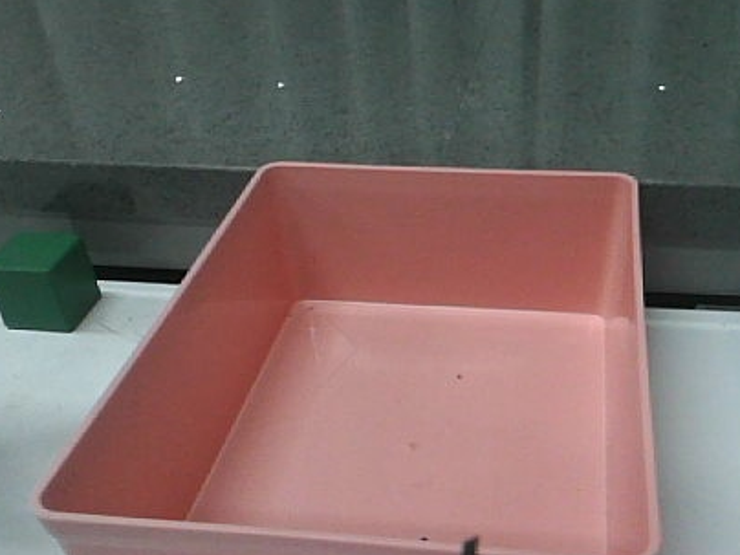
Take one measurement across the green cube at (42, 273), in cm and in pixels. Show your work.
Physical size ~ 6.6 cm
Endpoints: (42, 233), (42, 330)
Size in pixels = 330 - 233 = 97 px
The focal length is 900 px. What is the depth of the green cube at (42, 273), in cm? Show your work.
Depth = focal length * physical size / size in pixels = 900 * 6.6 / 97 = 61.2 cm
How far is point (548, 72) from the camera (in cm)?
71.4
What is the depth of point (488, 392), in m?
0.551
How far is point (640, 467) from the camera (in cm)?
37.0
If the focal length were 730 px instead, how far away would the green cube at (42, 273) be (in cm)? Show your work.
Depth = focal length * physical size / size in pixels = 730 * 6.6 / 97 = 49.7 cm
